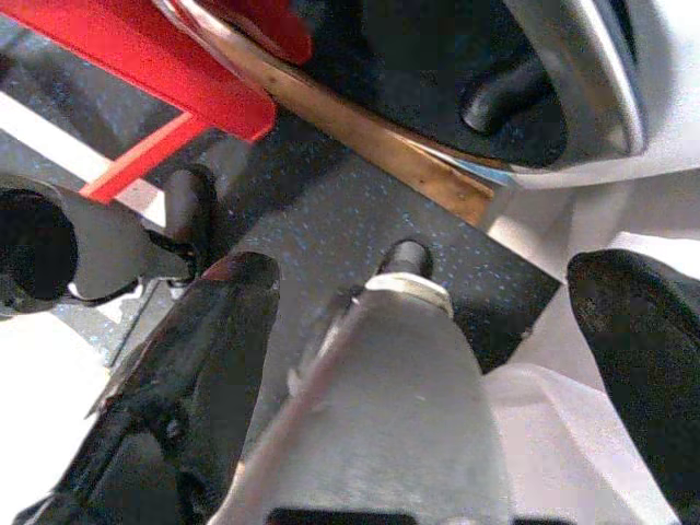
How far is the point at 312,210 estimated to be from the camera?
23.82 inches

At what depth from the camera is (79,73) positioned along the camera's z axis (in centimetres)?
60.4

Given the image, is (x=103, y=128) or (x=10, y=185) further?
(x=103, y=128)

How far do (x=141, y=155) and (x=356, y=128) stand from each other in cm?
28.3

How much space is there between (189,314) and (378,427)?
0.204 feet

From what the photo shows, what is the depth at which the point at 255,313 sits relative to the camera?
0.264ft

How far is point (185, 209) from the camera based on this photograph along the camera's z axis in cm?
59.4

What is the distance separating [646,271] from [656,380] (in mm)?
19

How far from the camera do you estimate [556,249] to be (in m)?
0.678

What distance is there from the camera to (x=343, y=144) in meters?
0.601

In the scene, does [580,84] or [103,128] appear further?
[103,128]

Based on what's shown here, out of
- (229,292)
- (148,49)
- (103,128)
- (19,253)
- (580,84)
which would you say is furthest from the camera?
(103,128)

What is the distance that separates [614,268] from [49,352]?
2.578 ft

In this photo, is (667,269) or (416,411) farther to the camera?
(416,411)

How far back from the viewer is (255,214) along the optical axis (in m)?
0.613

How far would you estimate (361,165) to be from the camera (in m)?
0.599

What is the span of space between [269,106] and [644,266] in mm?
557

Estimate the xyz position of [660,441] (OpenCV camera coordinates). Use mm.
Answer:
(51, 30, 73)

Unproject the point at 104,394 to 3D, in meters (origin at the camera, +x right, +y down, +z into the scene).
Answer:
(-0.032, 0.017, 0.057)

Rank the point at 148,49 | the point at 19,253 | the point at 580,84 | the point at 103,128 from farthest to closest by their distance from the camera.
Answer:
the point at 103,128
the point at 148,49
the point at 19,253
the point at 580,84

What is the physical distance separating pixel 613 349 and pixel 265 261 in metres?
0.072

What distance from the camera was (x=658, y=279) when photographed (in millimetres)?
75

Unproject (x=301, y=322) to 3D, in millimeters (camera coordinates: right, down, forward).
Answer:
(-70, 88, 616)
